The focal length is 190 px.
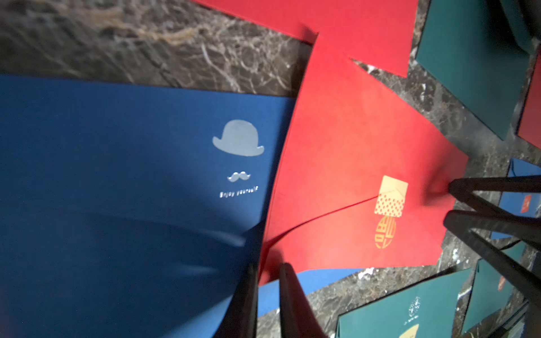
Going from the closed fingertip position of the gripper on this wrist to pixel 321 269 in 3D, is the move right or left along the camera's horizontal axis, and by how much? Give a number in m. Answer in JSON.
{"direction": "right", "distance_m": 0.036}

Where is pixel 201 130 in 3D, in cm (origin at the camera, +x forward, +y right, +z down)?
(7.5, -2.5, -1.2)

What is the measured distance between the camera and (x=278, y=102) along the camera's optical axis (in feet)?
0.29

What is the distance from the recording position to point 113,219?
0.07 m

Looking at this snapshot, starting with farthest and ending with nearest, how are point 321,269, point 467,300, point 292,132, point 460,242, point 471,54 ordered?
point 467,300 → point 460,242 → point 471,54 → point 321,269 → point 292,132

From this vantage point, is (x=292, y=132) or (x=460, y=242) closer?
(x=292, y=132)

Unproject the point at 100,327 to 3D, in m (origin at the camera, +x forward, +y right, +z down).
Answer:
(0.071, -0.062, 0.058)

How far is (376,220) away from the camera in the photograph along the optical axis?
136mm

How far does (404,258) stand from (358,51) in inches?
6.36

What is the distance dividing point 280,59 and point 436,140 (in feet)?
0.51

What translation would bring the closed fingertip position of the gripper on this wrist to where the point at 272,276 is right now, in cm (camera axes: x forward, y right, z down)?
(0.3, 0.3, 0.4)

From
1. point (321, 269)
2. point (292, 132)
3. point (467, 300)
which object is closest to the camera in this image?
point (292, 132)

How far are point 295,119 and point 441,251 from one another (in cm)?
22.7

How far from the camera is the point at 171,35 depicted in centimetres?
6.8

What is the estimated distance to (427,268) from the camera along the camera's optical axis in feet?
0.63

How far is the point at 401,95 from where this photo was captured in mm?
132

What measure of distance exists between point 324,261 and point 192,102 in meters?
0.11

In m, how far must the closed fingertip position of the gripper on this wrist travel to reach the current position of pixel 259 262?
0.005

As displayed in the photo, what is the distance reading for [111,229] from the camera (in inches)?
2.67

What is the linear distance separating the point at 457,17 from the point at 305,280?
216 mm

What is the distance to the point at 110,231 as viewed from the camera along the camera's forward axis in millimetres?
68

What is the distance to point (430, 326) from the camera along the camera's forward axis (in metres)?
0.22

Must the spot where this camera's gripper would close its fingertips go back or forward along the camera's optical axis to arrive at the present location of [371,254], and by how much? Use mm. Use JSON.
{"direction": "forward", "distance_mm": 44}

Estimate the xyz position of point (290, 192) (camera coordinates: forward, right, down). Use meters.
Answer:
(0.097, 0.013, 0.014)

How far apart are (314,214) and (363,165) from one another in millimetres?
44

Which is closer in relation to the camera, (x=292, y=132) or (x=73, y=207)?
(x=73, y=207)
